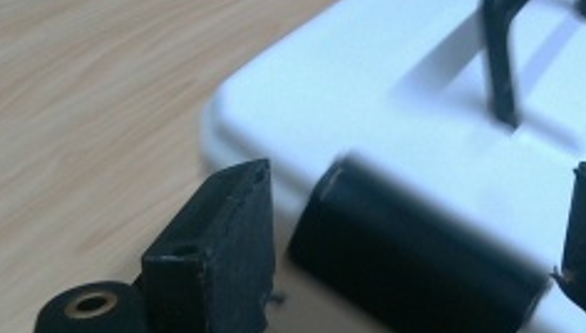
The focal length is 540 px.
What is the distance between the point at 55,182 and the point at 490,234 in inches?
10.91

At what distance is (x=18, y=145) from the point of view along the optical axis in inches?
14.18

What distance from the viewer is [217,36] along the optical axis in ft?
1.471

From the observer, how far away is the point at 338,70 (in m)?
0.186

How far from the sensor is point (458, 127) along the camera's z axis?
0.562ft

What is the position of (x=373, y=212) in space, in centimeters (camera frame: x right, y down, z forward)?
(2.2, 1.2, 14.4)

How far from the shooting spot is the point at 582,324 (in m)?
0.138

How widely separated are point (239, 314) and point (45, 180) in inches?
11.57

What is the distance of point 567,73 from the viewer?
0.654ft

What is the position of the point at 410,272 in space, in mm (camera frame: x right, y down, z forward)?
(32, 28, 141)

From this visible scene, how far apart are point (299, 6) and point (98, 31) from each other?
0.164 meters

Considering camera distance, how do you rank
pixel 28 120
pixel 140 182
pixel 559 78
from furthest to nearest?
pixel 28 120 > pixel 140 182 > pixel 559 78

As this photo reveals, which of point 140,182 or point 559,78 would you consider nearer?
point 559,78

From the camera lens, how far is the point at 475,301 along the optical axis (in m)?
0.135

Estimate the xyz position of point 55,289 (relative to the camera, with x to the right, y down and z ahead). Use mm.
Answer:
(-120, 64, 294)

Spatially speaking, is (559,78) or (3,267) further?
(3,267)

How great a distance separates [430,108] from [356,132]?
29 millimetres

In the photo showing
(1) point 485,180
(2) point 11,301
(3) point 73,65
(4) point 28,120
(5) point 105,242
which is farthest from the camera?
(3) point 73,65

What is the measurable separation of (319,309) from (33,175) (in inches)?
8.44

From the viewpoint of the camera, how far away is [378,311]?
14.9cm

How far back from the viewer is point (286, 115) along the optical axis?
0.558 ft

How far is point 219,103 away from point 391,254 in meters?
0.072

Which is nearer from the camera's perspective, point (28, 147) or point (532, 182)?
point (532, 182)
